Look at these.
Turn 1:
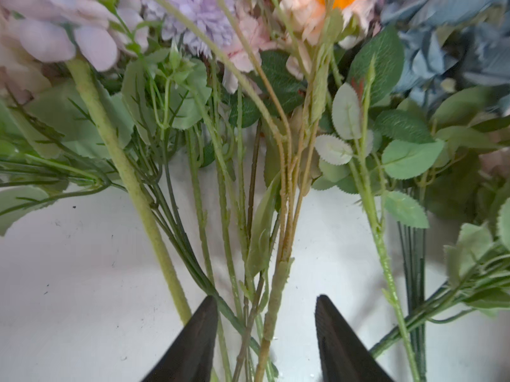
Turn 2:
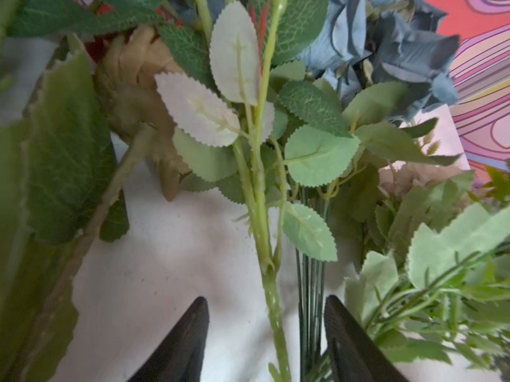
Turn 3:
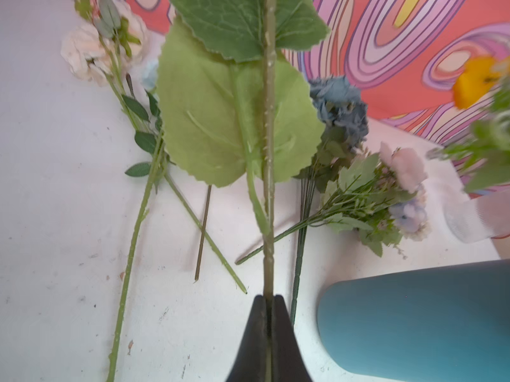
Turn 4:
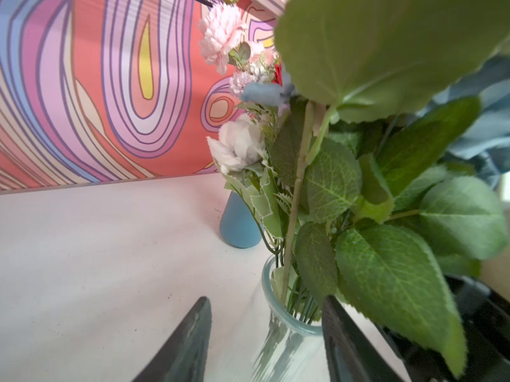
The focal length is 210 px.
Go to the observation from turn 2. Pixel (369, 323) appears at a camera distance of 114 millimetres.
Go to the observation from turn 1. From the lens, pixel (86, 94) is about 121 millimetres away.
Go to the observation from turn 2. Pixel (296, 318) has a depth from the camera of 150 millimetres.
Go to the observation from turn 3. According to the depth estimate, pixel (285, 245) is 315 millimetres from the camera.
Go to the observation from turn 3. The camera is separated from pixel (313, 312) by 288 millimetres.
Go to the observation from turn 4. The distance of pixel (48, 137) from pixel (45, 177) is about 80 millimetres.
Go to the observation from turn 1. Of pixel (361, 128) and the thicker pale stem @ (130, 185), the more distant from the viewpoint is pixel (361, 128).
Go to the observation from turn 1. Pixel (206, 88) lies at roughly 179 millimetres from the camera.
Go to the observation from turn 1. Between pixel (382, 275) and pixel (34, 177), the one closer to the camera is pixel (34, 177).
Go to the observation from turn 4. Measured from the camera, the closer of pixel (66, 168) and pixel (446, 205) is pixel (446, 205).
